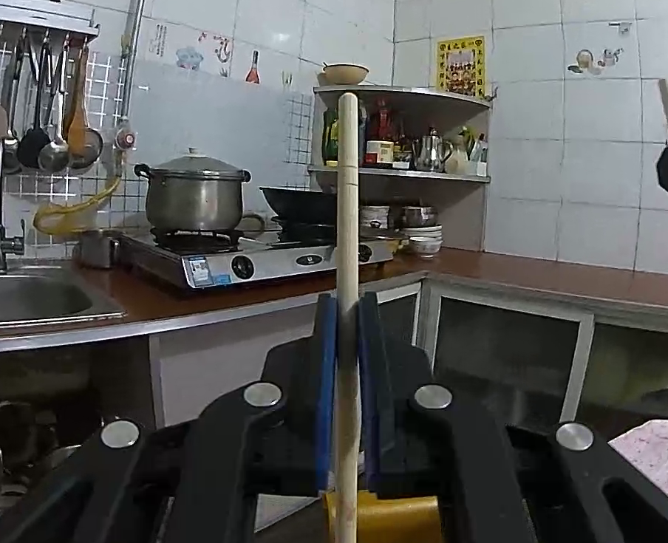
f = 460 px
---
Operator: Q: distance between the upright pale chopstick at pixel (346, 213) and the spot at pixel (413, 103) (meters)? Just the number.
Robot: 1.76
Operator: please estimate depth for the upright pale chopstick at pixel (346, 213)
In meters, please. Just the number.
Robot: 0.14
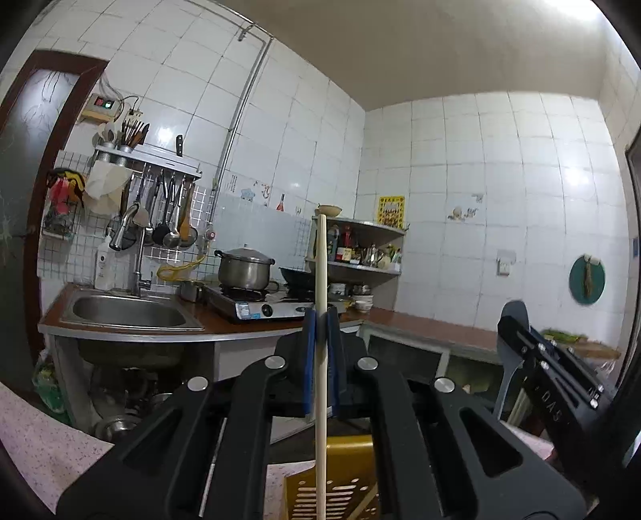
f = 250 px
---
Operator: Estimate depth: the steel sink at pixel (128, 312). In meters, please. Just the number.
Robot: 0.67
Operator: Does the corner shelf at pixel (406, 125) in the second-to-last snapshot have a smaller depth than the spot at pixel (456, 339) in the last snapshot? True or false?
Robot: false
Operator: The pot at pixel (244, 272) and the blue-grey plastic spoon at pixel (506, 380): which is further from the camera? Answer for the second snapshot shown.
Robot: pot
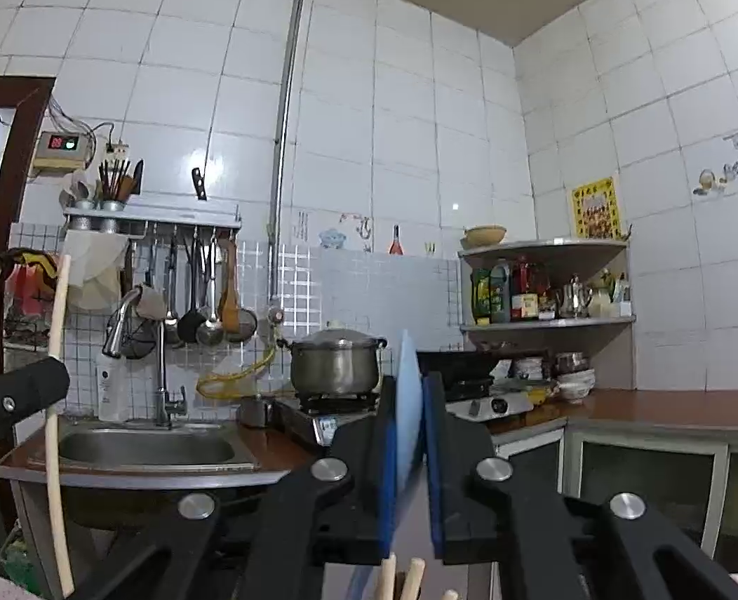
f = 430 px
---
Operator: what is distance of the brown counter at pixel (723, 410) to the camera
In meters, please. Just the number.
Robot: 0.92
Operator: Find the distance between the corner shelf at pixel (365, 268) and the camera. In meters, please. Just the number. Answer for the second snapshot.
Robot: 1.72
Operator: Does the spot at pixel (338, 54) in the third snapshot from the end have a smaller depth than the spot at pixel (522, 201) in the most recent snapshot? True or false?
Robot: true
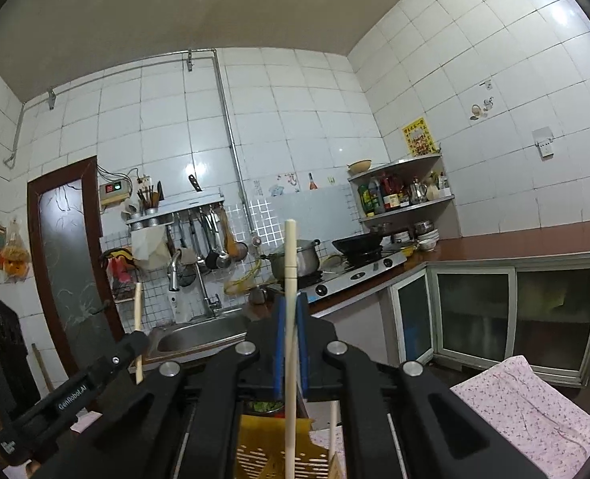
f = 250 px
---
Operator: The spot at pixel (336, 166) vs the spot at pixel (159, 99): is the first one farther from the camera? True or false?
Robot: true
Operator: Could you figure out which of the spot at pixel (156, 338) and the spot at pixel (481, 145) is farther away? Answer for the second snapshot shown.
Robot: spot at pixel (481, 145)
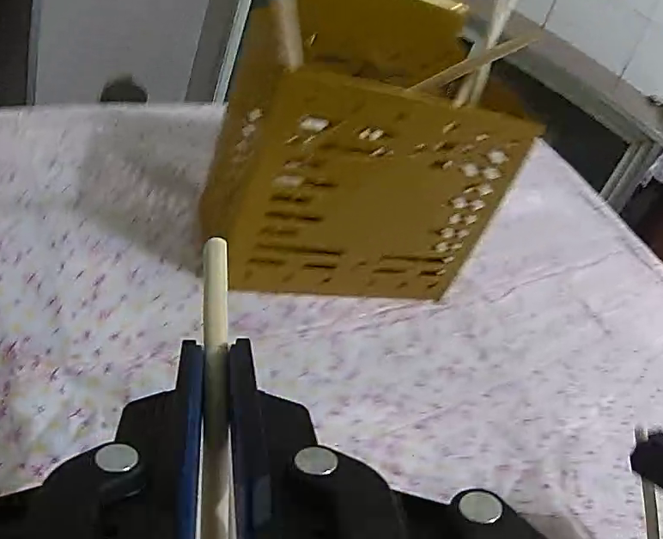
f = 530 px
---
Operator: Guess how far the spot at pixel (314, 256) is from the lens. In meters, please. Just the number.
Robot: 0.28
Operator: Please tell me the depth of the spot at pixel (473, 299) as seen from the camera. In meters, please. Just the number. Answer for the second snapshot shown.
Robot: 1.48
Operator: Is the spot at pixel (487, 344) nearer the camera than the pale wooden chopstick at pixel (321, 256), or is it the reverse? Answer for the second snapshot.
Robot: pale wooden chopstick at pixel (321, 256)
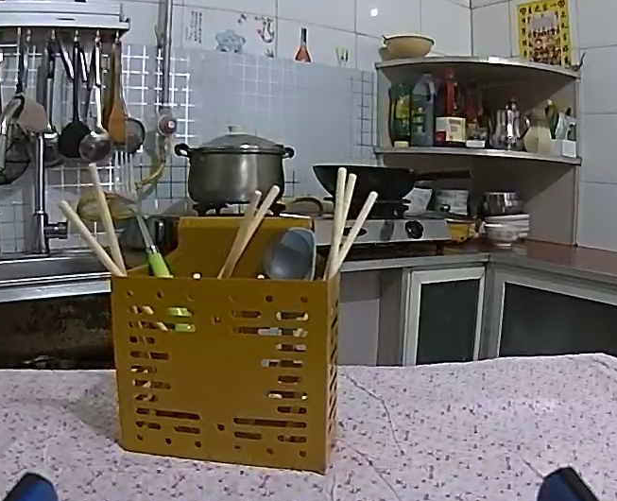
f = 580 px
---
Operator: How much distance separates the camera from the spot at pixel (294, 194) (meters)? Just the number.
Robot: 1.94
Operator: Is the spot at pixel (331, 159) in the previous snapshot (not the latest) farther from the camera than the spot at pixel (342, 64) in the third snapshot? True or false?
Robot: false
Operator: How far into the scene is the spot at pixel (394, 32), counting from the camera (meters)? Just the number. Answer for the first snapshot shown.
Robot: 2.04
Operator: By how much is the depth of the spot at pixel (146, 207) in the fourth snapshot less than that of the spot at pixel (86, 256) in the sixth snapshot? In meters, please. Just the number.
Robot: 0.18
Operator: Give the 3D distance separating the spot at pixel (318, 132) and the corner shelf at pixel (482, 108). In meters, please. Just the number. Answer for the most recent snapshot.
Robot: 0.63
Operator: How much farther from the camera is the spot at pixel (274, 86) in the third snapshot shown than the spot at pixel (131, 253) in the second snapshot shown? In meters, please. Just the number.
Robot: 0.58
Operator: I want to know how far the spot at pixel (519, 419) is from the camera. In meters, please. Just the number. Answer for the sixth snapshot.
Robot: 0.45
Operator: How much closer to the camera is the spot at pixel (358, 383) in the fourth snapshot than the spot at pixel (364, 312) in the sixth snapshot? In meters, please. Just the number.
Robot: 1.42
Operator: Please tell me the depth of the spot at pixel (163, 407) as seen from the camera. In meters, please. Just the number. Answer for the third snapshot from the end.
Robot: 0.05
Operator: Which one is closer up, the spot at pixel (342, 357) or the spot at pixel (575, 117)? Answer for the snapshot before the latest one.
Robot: spot at pixel (342, 357)
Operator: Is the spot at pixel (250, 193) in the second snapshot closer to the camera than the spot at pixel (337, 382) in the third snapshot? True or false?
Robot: false
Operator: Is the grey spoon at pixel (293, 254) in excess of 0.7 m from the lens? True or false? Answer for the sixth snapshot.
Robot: false
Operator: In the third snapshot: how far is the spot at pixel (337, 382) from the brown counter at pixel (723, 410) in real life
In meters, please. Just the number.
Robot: 1.14
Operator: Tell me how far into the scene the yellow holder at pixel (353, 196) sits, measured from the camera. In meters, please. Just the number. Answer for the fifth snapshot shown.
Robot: 0.26
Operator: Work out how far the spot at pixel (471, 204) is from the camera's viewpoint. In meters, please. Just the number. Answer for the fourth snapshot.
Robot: 1.38
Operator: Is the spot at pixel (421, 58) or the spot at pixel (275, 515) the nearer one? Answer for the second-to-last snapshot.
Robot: spot at pixel (275, 515)
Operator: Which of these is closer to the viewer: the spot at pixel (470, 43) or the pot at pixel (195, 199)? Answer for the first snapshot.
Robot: pot at pixel (195, 199)
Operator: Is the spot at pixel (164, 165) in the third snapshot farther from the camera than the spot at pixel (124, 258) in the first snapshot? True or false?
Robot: true
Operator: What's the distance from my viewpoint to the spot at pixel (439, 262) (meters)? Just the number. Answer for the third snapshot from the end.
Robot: 1.15
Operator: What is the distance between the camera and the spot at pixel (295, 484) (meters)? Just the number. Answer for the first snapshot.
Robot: 0.07
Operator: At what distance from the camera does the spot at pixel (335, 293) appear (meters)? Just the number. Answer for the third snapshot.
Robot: 1.55
